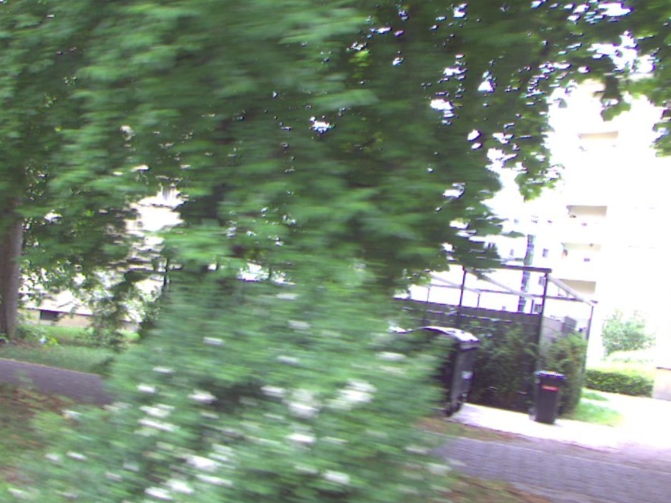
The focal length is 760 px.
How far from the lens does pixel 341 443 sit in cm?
285

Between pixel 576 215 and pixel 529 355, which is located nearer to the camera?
pixel 529 355

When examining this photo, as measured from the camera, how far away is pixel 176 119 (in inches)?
143

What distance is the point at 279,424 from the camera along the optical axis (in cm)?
305

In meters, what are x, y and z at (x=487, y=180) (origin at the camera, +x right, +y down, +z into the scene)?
(0.94, -0.42, 5.14)

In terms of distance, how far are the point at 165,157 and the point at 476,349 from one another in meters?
12.3

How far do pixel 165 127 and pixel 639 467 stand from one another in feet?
28.8

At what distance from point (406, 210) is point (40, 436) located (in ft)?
13.4

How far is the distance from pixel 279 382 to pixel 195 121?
1363 mm

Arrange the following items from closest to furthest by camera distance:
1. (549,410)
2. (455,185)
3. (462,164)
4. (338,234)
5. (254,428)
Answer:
(254,428), (338,234), (462,164), (455,185), (549,410)

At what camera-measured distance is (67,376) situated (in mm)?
11370

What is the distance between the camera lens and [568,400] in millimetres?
16282

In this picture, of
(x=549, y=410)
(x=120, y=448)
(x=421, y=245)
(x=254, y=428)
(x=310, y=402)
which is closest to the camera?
(x=310, y=402)

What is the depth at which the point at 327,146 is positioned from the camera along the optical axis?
14.7 ft

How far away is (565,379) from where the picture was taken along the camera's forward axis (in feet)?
53.7

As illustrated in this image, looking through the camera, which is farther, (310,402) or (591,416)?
(591,416)

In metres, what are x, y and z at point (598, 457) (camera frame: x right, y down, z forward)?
(3.55, 2.74, 10.87)

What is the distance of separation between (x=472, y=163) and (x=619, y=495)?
4713 mm

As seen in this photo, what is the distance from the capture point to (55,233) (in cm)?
530

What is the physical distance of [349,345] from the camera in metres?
3.29

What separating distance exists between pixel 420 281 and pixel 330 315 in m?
2.31

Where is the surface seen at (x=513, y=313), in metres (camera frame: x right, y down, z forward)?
(3.66, 1.30, 16.74)

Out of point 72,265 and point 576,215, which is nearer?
point 72,265
